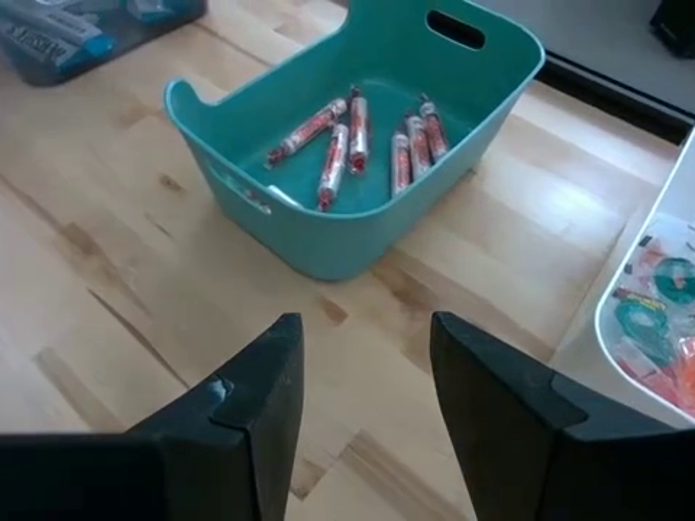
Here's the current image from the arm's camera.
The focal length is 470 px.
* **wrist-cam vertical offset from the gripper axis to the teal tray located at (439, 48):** 7.6cm up
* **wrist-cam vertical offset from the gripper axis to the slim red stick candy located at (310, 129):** 2.3cm up
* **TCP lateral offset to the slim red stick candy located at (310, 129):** 2.9cm left
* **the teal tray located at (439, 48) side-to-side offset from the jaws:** 6.2cm right
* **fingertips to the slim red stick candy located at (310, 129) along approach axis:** 24.4cm
